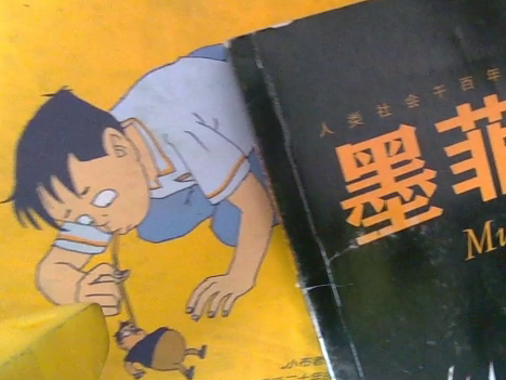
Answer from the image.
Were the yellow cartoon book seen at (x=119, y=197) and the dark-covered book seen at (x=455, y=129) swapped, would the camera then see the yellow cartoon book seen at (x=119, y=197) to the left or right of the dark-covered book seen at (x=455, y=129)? Right.
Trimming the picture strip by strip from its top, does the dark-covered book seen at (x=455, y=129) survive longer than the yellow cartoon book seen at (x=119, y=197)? No.
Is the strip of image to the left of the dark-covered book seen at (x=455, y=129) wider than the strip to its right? Yes.
